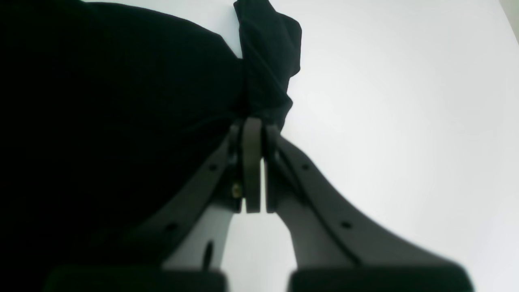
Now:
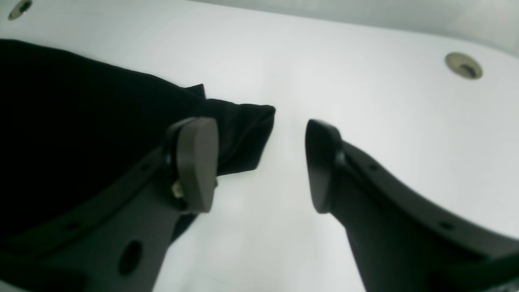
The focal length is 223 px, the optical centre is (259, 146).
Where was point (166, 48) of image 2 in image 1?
out of view
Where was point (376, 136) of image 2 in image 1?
[328, 32]
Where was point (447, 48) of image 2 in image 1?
out of view
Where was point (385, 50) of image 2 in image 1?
out of view
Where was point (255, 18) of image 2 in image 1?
out of view
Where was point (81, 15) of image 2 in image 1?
out of view
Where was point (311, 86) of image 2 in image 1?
out of view
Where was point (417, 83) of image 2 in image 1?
out of view
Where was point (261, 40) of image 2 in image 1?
out of view
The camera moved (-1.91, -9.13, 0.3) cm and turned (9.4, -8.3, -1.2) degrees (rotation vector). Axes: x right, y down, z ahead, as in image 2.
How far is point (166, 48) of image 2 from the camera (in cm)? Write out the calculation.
In image 1: out of view, so can't triangulate
Depth by eye ≈ 39.2 cm
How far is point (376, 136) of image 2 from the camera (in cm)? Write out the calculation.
In image 1: (328, 32)
Lens distortion: small
With the camera's turn undone = (328, 32) rotated by (-9.4, 8.3, 1.2) degrees = (361, 72)
Parallax in y = 72 - 136 = -64 px
Pixels from centre = 72 - 146 = -74 px
Depth = (focal length * move down - pixels from centre * move ahead) / parallax = (223 * (-9.13) - (-74) * 0.3) / (-64) = (-2035.99 - (-22.2)) / (-64) = -2013.79 / (-64) = 31.5 cm
